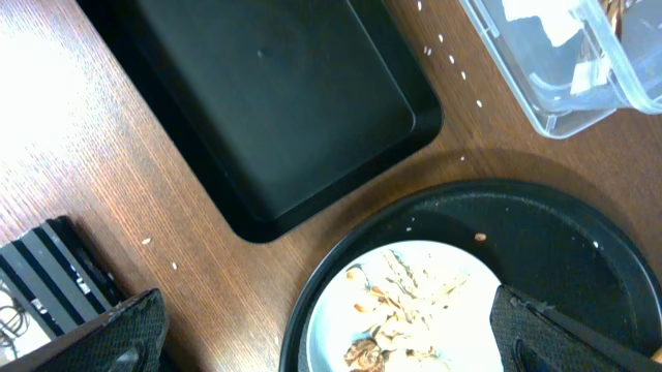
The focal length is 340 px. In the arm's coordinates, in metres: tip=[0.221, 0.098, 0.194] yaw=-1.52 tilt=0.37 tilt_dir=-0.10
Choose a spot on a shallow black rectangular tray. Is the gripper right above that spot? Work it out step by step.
Shallow black rectangular tray: at (281, 83)
Going straight down, the gripper lands at: (317, 206)
Gap right in the image ≈ -0.031 m
Gap up in the image ≈ 0.104 m
Image right, in the arm's axes = (cos(yaw), sin(yaw)) = (cos(-1.52), sin(-1.52)) = (0.051, -0.999)
Image up, in the arm's axes = (-sin(yaw), cos(yaw)) = (0.999, 0.051)
Move = gap right × image right + gap up × image up = -0.031 × (0.051, -0.999) + 0.104 × (0.999, 0.051) = (0.102, 0.036) m
New position = tip + move = (0.221, 0.098) + (0.102, 0.036) = (0.323, 0.134) m
Distance to move = √(0.102² + 0.036²) = 0.108 m
Lined up (within 0.02 m)? 0.108 ≥ 0.02, so no
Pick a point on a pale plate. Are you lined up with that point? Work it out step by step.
Pale plate: at (465, 345)
Going straight down, the gripper lands at: (317, 206)
Gap right in the image ≈ 0.140 m
Gap up in the image ≈ -0.134 m
Image right, in the arm's axes = (cos(yaw), sin(yaw)) = (cos(-1.52), sin(-1.52)) = (0.051, -0.999)
Image up, in the arm's axes = (-sin(yaw), cos(yaw)) = (0.999, 0.051)
Move = gap right × image right + gap up × image up = 0.140 × (0.051, -0.999) + (-0.134) × (0.999, 0.051) = (-0.127, -0.147) m
New position = tip + move = (0.221, 0.098) + (-0.127, -0.147) = (0.094, -0.049) m
Distance to move = √((-0.127)² + (-0.147)²) = 0.194 m
Lined up (within 0.02 m)? 0.194 ≥ 0.02, so no
